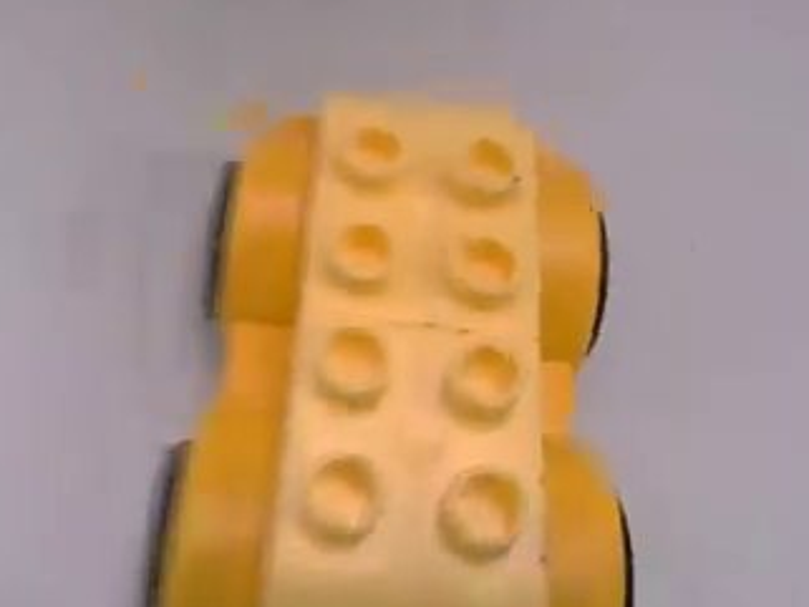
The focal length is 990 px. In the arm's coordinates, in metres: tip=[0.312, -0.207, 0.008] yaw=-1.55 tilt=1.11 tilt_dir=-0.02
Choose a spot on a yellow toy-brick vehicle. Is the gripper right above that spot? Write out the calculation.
Yellow toy-brick vehicle: pixel (417, 426)
Where the gripper would land: (367, 573)
Gap right in the picture ≈ 0.006 m
Gap up in the picture ≈ 0.017 m
Picture right, in the arm's axes = (cos(yaw), sin(yaw)) = (cos(-1.55), sin(-1.55)) = (0.021, -1.000)
Picture up, in the arm's axes = (-sin(yaw), cos(yaw)) = (1.000, 0.021)
Move = gap right × picture right + gap up × picture up = 0.006 × (0.021, -1.000) + 0.017 × (1.000, 0.021) = (0.017, -0.006) m
Goal = tip + move = (0.312, -0.207) + (0.017, -0.006) = (0.329, -0.213) m
Distance to move = √(0.017² + (-0.006)²) = 0.018 m
Lined up (within 0.02 m)? 0.018 < 0.02, so yes
